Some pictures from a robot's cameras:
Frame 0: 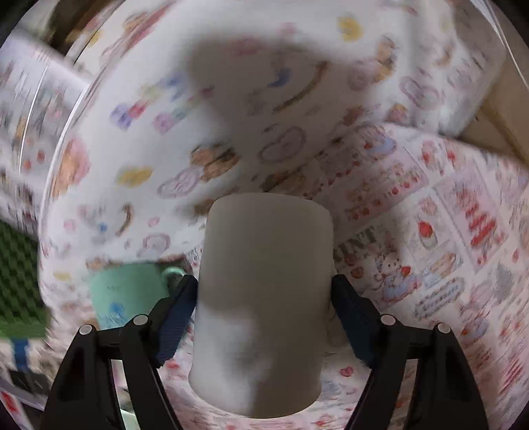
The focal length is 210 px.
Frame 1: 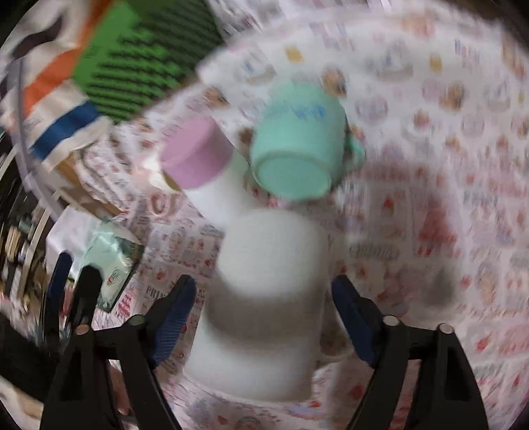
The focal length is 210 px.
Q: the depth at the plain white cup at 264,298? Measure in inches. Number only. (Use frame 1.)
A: 3.7
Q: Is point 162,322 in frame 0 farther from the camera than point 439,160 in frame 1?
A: no
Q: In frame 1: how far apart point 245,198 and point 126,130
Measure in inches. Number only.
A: 10.3
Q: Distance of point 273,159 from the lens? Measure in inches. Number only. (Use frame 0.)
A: 5.6
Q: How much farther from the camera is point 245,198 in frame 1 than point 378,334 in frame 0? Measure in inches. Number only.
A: 5.5
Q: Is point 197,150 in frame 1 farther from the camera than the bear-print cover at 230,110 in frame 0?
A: yes
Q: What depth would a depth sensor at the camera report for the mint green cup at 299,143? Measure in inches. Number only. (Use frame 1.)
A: 6.0
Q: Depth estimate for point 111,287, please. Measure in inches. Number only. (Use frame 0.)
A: 5.5
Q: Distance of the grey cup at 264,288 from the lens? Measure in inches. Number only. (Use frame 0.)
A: 3.7
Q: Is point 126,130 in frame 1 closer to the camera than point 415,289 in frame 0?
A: no
